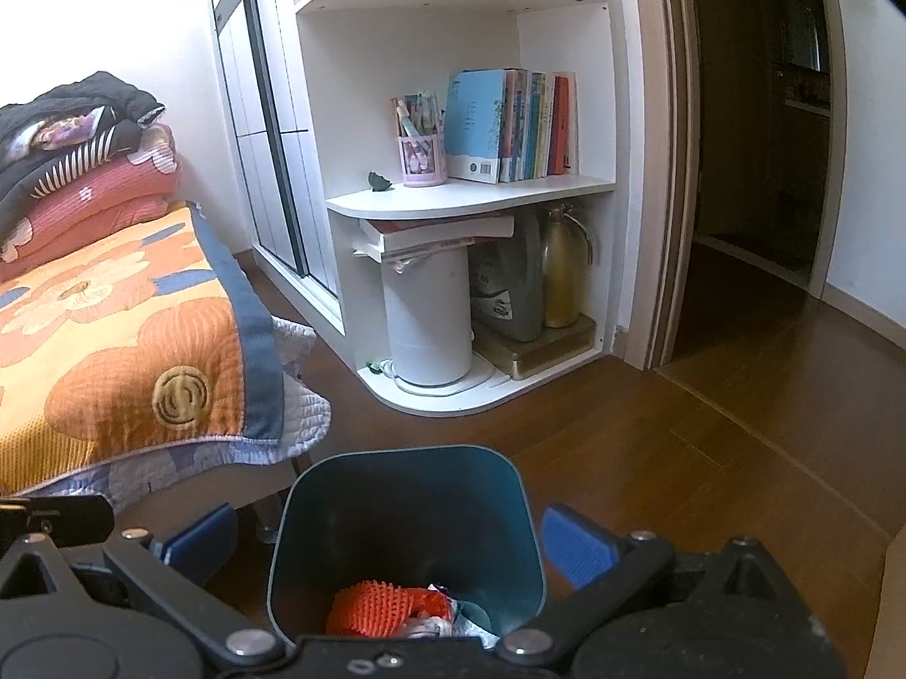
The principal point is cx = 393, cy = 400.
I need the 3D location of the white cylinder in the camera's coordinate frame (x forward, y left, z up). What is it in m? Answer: (0.870, -0.059, 0.187)
